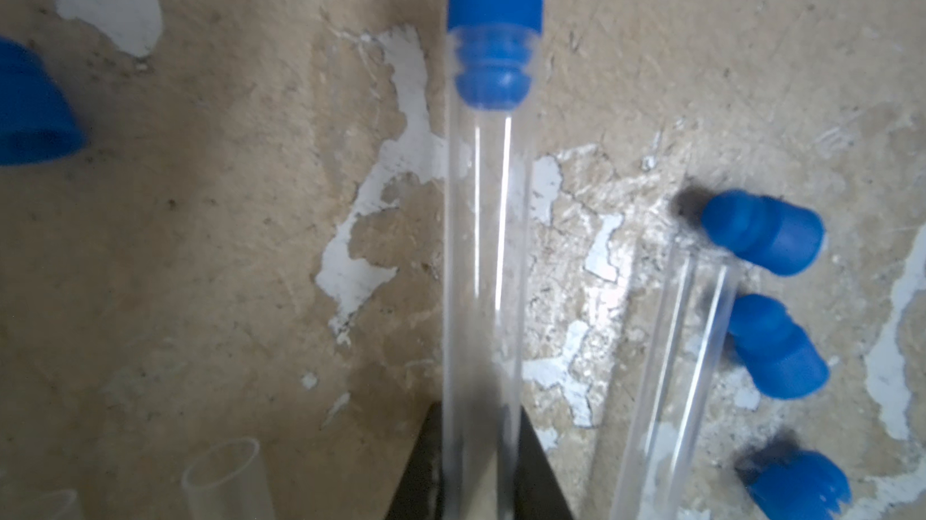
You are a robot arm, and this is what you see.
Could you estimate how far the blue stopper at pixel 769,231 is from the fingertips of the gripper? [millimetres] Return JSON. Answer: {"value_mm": 82}
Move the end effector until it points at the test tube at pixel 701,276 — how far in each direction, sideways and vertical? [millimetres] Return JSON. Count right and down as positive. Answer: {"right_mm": 59, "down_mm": -29}
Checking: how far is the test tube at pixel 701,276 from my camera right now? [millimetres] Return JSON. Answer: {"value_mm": 100}
